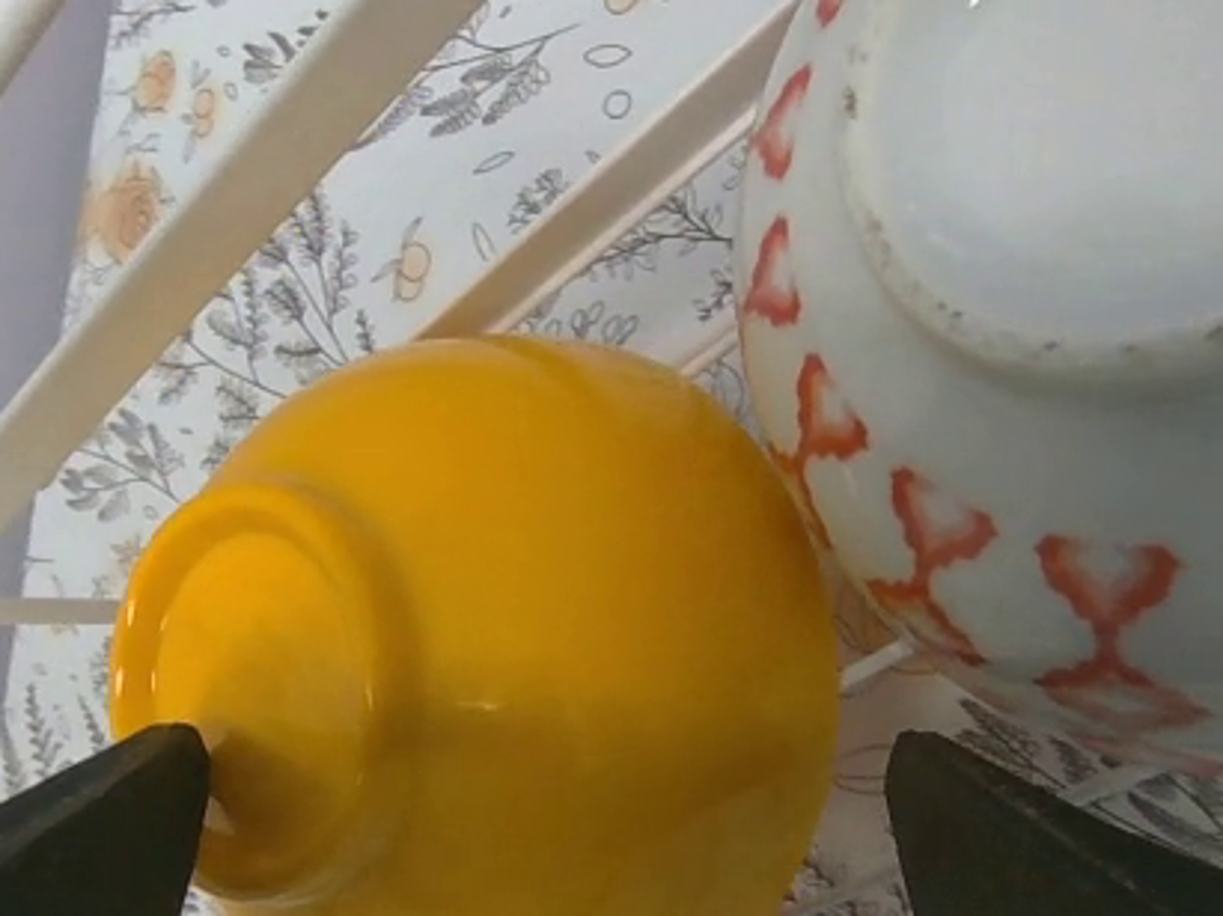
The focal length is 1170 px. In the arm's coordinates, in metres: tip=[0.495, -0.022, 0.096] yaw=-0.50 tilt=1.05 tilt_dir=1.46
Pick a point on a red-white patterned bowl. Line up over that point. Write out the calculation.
Red-white patterned bowl: pixel (1138, 218)
Going straight down, the gripper lands at: (546, 758)
Error right in the image ≈ 0.074 m
Error up in the image ≈ 0.045 m
Image right, in the arm's axes = (cos(yaw), sin(yaw)) = (cos(-0.50), sin(-0.50)) = (0.878, -0.479)
Image up, in the arm's axes = (-sin(yaw), cos(yaw)) = (0.479, 0.878)
Move = error right × image right + error up × image up = 0.074 × (0.878, -0.479) + 0.045 × (0.479, 0.878) = (0.087, 0.004) m
Target = tip + move = (0.495, -0.022) + (0.087, 0.004) = (0.582, -0.018) m
Distance to move = √(0.087² + 0.004²) = 0.087 m
Lined up before moving (within 0.02 m)? 0.087 ≥ 0.02, so no
